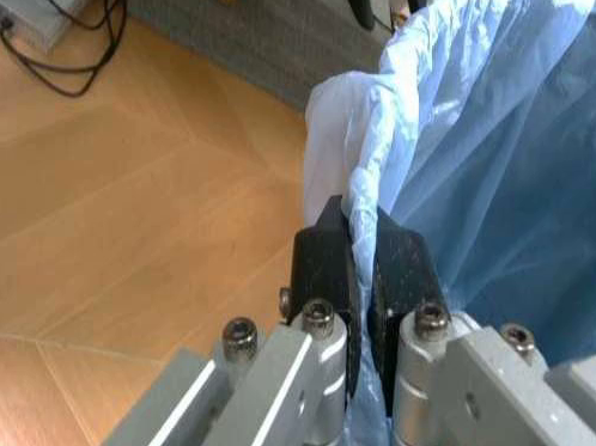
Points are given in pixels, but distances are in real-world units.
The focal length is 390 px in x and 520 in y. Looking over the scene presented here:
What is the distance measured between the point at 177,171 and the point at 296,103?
0.381m

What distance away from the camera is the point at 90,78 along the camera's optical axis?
83.9 cm

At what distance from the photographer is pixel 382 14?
4.231 ft

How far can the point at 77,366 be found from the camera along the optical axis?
659 mm

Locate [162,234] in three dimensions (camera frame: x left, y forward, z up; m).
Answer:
(0.277, 0.801, -0.018)

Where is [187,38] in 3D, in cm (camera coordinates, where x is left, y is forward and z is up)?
(27.6, 97.1, 34.5)

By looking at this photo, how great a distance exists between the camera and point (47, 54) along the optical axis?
31.91 inches

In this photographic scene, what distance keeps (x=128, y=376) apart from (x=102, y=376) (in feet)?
0.134

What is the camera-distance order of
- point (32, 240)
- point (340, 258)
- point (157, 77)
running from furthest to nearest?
point (157, 77) → point (32, 240) → point (340, 258)

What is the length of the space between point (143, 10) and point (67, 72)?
0.687 feet

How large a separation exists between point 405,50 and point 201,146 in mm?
830

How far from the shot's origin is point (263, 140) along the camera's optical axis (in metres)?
1.009

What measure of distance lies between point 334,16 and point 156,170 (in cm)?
64.9

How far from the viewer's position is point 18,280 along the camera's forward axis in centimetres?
66.3

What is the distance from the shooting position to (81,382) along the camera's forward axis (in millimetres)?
655

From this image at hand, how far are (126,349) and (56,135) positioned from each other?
0.346 meters

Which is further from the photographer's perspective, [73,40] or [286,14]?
[286,14]

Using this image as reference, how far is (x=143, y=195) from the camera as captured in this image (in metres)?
0.810

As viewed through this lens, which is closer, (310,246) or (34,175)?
(310,246)

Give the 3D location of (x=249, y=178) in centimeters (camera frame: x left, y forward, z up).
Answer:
(11.8, 94.8, 8.1)

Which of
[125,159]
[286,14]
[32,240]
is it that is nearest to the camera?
[32,240]

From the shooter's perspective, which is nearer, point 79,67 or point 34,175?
point 34,175

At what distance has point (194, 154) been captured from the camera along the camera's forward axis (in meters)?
0.899
